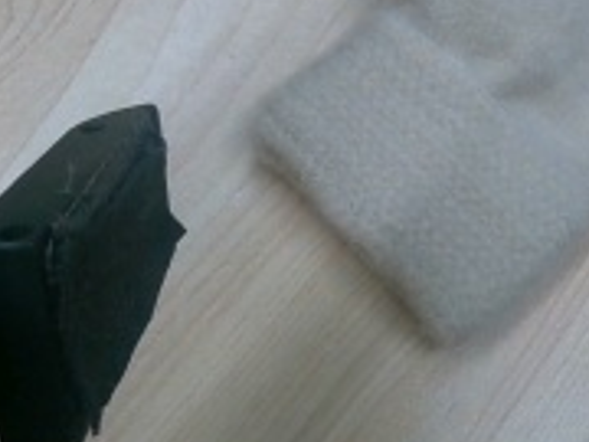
- What depth would a depth sensor at the camera report for the point at (14, 335) (inches)?
- 3.0 in
- how far between the glove at (535, 50) and the point at (348, 93)
(in inches)
- 2.0 in
- Measure the straight-line distance from the point at (266, 237) to the point at (14, 335). (in inches)
- 4.0 in
- Could you estimate how far the glove at (535, 50) is from the camera (inches)?
- 7.1 in
- How far is the point at (266, 237) from where the picture was taken (inches)?
- 6.9 in
